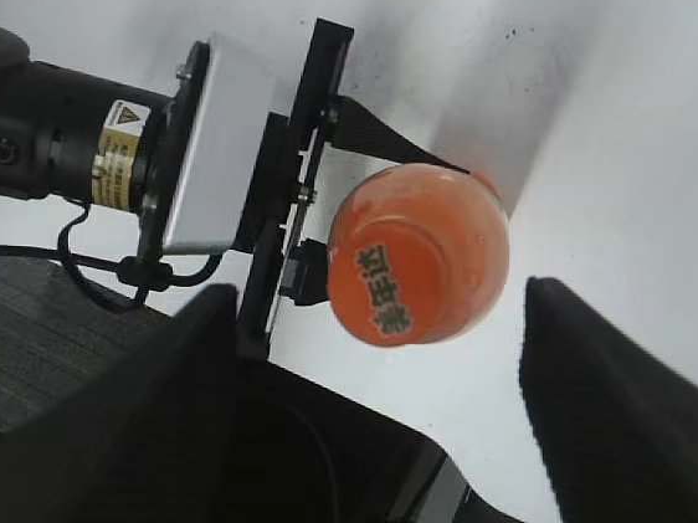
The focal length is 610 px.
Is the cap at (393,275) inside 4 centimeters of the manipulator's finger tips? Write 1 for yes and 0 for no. 1
